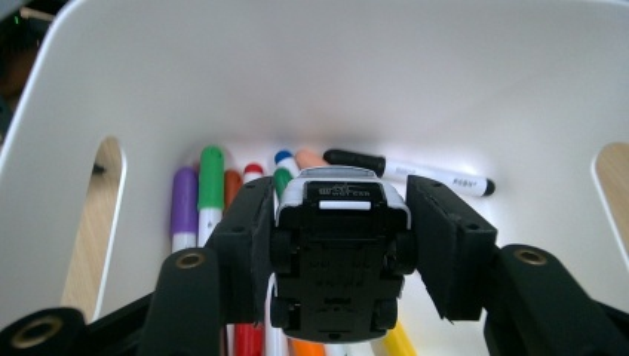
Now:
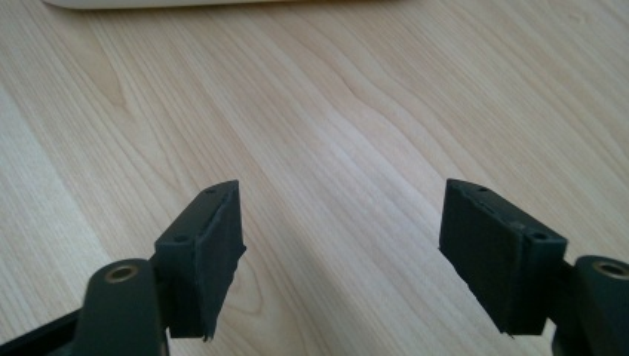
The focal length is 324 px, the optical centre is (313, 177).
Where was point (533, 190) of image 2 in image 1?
out of view
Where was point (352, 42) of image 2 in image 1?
out of view
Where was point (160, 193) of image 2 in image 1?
out of view
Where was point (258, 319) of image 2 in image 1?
out of view
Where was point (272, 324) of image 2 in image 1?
out of view
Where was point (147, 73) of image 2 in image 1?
out of view
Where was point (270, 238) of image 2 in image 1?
out of view
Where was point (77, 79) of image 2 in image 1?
out of view
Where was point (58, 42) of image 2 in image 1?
out of view
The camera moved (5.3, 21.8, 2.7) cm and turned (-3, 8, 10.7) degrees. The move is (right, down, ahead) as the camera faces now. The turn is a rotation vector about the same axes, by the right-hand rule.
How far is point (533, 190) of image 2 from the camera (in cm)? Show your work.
Same point in image 1: out of view, so can't triangulate
Depth by eye ~ 18.3 cm
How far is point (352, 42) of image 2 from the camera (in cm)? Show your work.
Same point in image 1: out of view, so can't triangulate
Depth by eye ~ 19.7 cm
